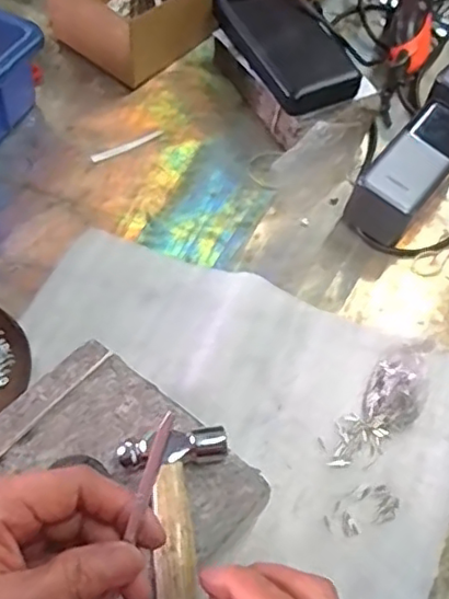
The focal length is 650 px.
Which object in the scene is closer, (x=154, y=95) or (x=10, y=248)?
(x=10, y=248)

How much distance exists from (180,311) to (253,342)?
0.197 feet

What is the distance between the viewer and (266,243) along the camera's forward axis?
0.545 m

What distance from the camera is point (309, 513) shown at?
42.8 centimetres

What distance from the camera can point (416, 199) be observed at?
0.519 m

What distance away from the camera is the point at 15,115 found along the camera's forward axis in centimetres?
58.8

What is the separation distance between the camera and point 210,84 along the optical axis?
2.101 feet

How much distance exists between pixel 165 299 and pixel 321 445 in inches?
6.28

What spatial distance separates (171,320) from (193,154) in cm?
17.9

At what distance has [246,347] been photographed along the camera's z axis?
48.6cm

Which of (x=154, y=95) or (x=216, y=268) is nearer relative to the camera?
(x=216, y=268)

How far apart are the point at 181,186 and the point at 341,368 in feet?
0.692

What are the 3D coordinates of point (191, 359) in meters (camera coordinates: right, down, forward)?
(-0.024, 0.044, 0.479)

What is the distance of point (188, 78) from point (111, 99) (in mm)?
79

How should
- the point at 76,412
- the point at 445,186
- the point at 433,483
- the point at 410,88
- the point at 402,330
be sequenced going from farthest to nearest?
1. the point at 410,88
2. the point at 445,186
3. the point at 402,330
4. the point at 433,483
5. the point at 76,412

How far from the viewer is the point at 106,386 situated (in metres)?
0.403

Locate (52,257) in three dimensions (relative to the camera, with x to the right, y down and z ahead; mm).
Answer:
(-138, -33, 525)

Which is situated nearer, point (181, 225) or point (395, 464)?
point (395, 464)

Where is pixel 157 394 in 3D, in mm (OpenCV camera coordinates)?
(-41, 59, 401)

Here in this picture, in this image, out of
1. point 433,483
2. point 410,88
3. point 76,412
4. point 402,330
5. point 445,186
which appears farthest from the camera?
point 410,88

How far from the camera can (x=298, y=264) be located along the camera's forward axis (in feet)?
1.778

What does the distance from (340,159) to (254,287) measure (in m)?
0.150

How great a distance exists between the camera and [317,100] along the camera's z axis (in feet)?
1.833
